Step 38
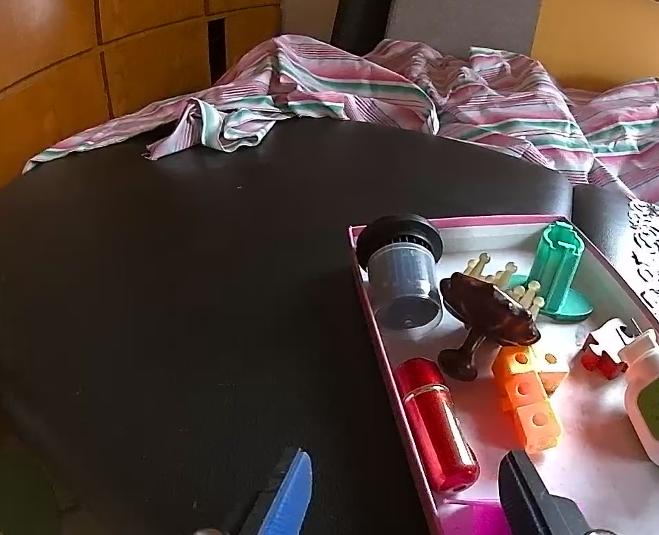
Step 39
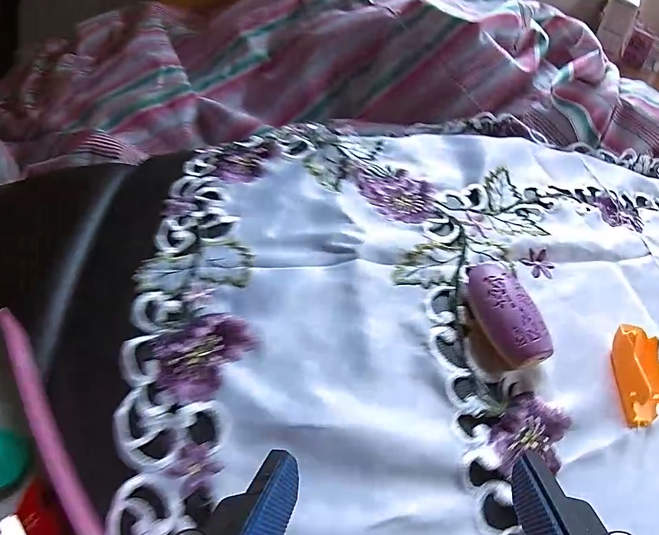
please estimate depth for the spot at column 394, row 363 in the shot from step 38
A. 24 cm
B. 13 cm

A

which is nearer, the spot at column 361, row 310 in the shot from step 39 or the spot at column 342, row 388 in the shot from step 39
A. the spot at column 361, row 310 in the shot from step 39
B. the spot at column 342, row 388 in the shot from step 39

B

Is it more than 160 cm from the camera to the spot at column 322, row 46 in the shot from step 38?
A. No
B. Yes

A

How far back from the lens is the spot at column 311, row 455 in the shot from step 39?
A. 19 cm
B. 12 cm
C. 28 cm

A

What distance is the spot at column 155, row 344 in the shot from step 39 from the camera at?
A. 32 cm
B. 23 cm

B

